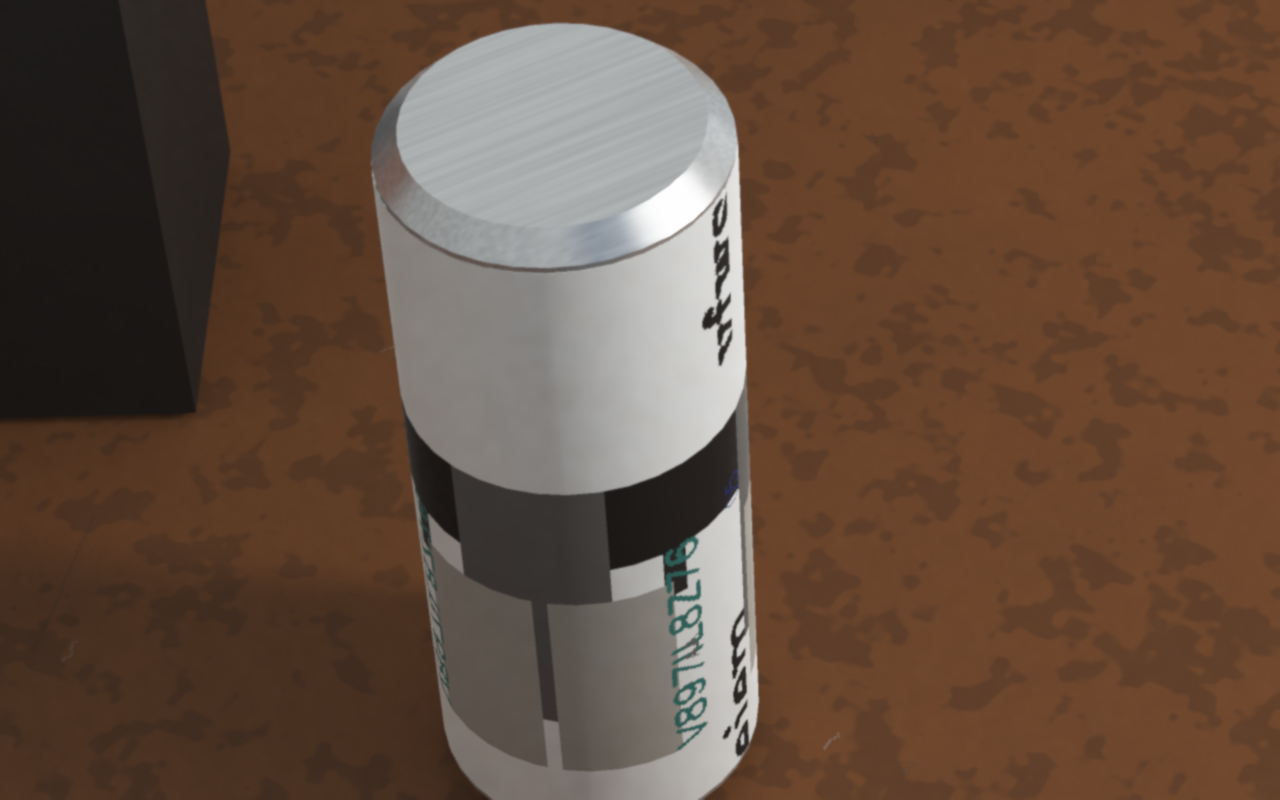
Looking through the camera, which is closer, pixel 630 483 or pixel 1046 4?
pixel 630 483

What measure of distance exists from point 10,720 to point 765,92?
20.8cm

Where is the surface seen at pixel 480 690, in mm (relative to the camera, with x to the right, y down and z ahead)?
(-25, 46, 587)

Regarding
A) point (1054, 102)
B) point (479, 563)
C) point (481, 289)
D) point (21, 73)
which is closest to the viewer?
point (481, 289)

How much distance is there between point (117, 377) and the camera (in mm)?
672

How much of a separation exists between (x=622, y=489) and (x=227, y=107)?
0.225 meters

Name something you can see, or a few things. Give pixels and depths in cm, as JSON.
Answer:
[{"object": "can", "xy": [576, 409], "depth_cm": 53.3}]

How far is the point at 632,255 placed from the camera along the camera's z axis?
0.515 meters

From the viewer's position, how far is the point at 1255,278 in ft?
2.274

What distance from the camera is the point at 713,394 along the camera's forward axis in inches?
21.51

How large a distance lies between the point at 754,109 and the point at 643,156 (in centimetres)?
21.5

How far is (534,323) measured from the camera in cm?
52.1

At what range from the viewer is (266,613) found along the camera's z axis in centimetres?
64.5

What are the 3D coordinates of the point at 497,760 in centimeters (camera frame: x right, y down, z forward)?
(-2.3, 5.9, 59.7)

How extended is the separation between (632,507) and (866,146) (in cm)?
19.3

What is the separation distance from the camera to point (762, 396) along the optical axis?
26.66 inches

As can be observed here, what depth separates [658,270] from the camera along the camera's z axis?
1.704 feet

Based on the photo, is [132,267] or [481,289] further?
[132,267]
